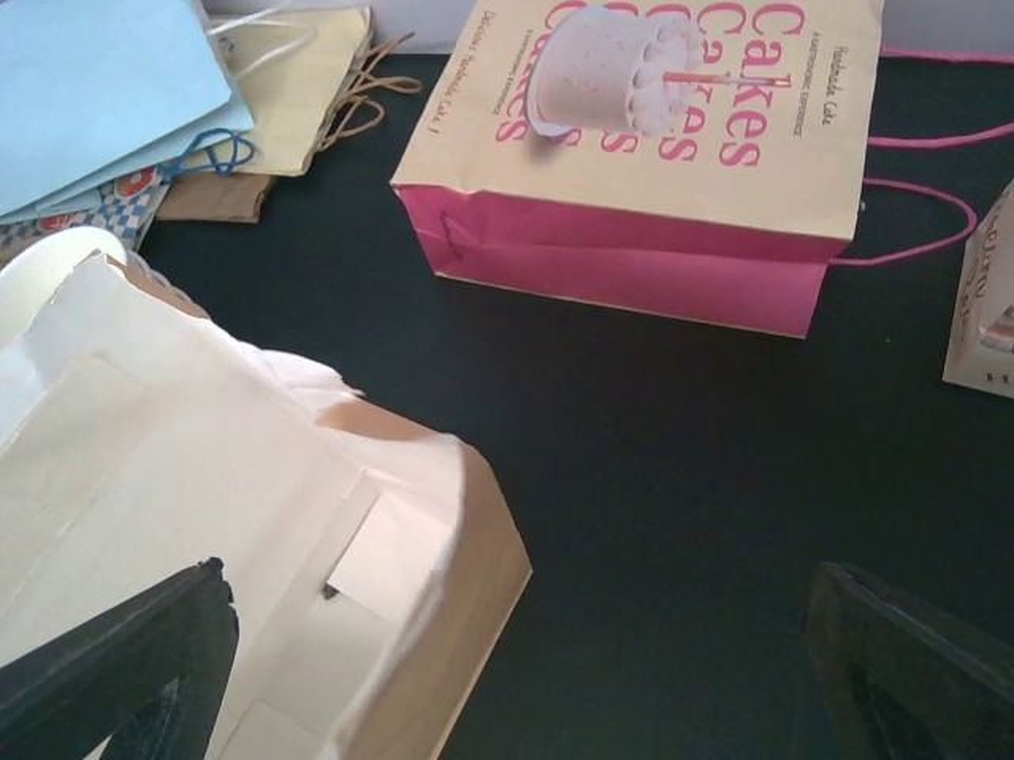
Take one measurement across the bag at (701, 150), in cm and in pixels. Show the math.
Real size ~ 26.6 cm
Endpoints: (424, 115), (862, 171)
Apparent size = sqrt((862 - 424)**2 + (171 - 115)**2) = 442 px
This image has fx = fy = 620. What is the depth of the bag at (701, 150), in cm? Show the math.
Distance from the camera = focal length * real size / apparent size = 620 * 26.6 / 442 = 37.3 cm
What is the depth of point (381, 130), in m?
0.585
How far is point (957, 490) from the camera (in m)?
0.346
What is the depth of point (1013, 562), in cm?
32.5
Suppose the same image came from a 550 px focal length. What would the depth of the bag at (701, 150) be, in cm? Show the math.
Distance from the camera = focal length * real size / apparent size = 550 * 26.6 / 442 = 33.1 cm
